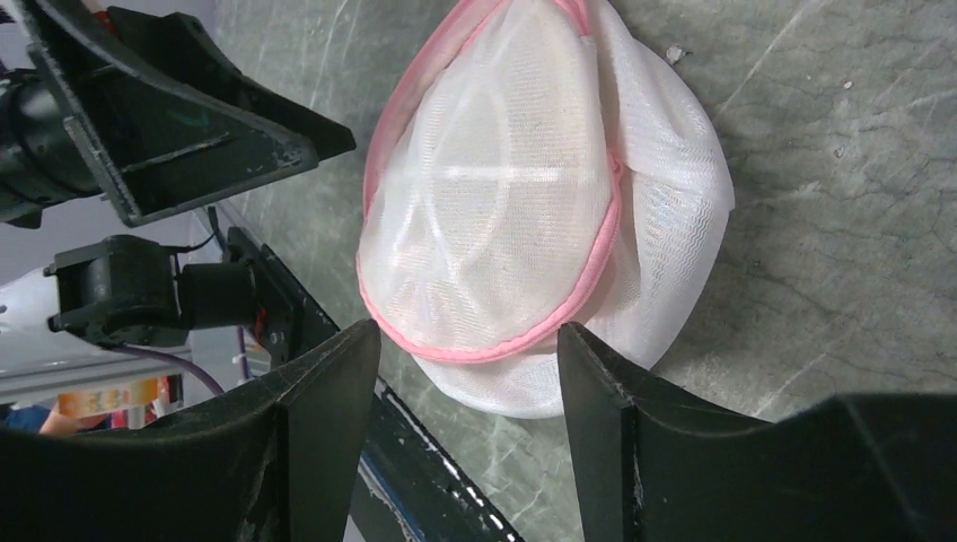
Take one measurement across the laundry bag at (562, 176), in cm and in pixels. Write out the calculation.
Real size ≈ 15.4 cm
Opposite edges: (393, 339), (673, 71)
Apparent size = √((673 - 393)² + (339 - 71)²) = 388 px
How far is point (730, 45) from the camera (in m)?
0.16
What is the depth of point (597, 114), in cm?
15.1
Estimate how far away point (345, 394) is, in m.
0.11
